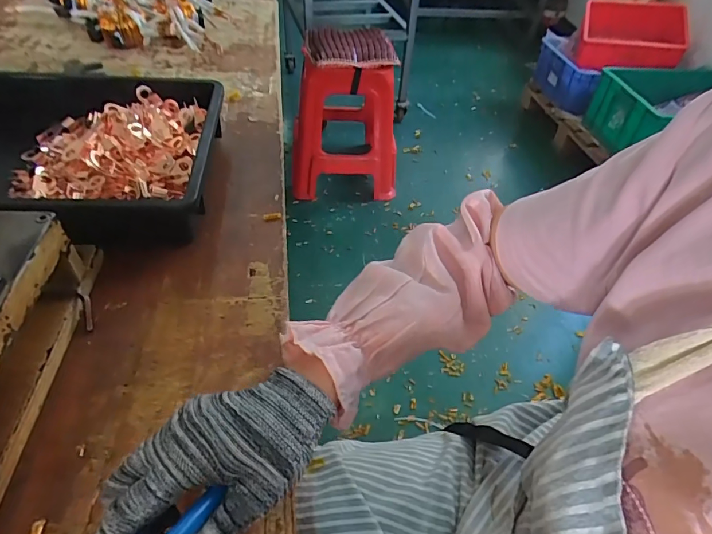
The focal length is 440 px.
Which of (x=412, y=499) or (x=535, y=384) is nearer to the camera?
(x=412, y=499)

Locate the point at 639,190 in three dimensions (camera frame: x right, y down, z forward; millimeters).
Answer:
(150, -40, 231)

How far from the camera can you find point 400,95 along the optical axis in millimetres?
2204

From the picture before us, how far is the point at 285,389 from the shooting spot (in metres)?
0.27

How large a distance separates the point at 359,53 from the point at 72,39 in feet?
2.95

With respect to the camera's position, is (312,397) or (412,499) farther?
(412,499)

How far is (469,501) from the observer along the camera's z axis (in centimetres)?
38.9

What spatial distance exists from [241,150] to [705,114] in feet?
1.57

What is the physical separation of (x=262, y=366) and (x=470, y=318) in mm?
174

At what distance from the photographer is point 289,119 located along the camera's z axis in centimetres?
214.1

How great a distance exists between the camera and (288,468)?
237mm

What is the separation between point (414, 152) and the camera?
200.1 cm

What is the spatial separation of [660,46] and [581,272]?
216.6cm

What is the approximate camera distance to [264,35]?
830mm

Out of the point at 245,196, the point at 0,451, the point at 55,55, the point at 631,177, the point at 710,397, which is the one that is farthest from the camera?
the point at 55,55

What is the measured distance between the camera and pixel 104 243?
41.0cm

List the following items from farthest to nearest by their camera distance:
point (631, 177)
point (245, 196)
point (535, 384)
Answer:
point (535, 384) > point (245, 196) > point (631, 177)

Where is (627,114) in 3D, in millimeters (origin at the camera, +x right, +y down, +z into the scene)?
(1081, -608, 1739)

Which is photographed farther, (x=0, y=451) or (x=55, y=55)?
(x=55, y=55)

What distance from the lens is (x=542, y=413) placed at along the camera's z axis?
18.48 inches

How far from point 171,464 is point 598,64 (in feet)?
7.41

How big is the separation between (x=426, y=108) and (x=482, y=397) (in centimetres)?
176.4

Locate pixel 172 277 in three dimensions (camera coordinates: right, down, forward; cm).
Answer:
(-17.0, 1.0, 40.5)
